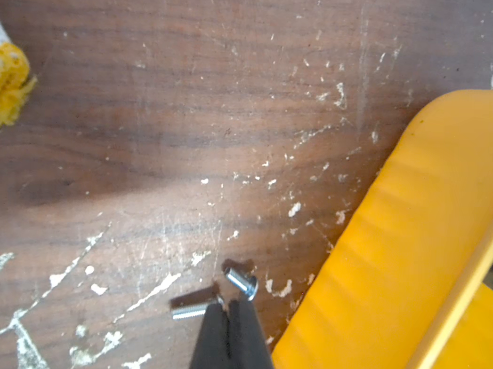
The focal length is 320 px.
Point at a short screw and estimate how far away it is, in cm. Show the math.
Pixel: (244, 280)
Edge pixels: (230, 266), (256, 292)
Span in pixels = sqrt((256 - 230)^2 + (292 - 266)^2) = 37 px
Real span: about 1.7 cm
Distance from the camera = focal length * real span / span in pixels = 320 * 1.7 / 37 = 14.7 cm
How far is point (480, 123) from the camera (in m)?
0.131
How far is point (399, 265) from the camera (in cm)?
13.1
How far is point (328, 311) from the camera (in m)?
0.151
